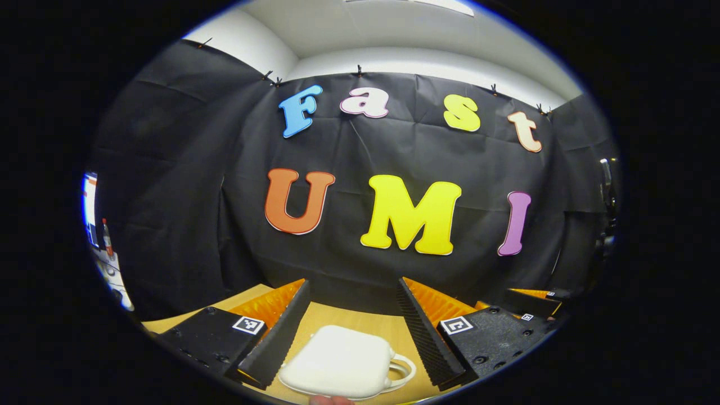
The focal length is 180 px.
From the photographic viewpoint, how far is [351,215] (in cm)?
62.4

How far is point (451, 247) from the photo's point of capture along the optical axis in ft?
1.78

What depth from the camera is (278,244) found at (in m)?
0.65

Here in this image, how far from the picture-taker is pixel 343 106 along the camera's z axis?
2.236 ft

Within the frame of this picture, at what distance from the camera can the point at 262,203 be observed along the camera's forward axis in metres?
0.69

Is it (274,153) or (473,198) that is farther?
(274,153)

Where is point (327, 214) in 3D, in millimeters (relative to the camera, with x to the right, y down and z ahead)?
(-119, 40, 642)

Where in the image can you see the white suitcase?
(337, 363)

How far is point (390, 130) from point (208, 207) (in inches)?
35.61

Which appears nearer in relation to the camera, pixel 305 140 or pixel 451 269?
pixel 451 269

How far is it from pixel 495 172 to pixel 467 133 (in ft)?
0.69

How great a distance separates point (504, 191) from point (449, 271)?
41.3 cm

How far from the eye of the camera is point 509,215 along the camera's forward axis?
1.689ft

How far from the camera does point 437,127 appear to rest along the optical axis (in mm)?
598

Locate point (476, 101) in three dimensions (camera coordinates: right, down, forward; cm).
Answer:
(55.1, -55.3, 56.9)

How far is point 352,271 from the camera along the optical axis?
1.931 ft

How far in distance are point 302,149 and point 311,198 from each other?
25.5cm
